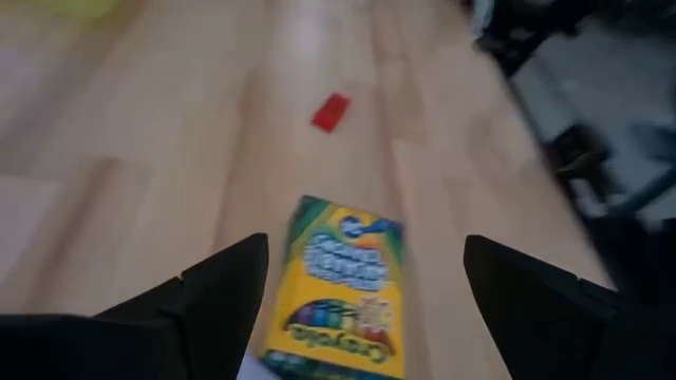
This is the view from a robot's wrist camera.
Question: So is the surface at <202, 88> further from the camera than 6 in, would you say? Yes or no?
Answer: yes

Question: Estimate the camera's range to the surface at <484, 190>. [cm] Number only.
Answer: 32.8

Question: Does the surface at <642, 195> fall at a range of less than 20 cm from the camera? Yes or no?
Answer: no

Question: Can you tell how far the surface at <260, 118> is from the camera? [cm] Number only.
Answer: 28.9

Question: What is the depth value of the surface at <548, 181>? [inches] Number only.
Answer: 14.6

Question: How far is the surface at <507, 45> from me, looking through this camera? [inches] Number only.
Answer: 26.4

